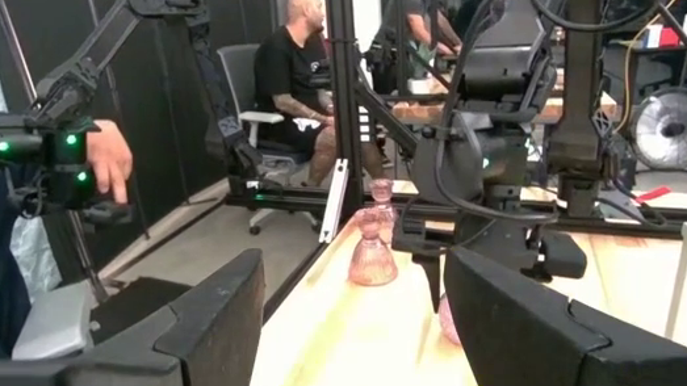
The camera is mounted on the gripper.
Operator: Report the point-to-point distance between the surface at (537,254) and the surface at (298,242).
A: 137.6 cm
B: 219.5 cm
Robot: B: 219.5 cm
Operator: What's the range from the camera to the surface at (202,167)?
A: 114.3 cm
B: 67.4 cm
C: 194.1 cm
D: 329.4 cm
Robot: D: 329.4 cm
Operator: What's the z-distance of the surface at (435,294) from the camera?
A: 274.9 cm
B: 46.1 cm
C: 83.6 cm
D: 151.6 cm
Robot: B: 46.1 cm
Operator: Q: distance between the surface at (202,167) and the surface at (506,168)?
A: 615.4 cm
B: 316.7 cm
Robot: B: 316.7 cm
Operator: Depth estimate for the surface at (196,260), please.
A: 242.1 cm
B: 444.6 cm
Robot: A: 242.1 cm
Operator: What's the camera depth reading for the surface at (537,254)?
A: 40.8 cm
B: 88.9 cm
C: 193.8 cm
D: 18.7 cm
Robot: A: 40.8 cm
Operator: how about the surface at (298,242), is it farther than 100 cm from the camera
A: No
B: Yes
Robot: B: Yes
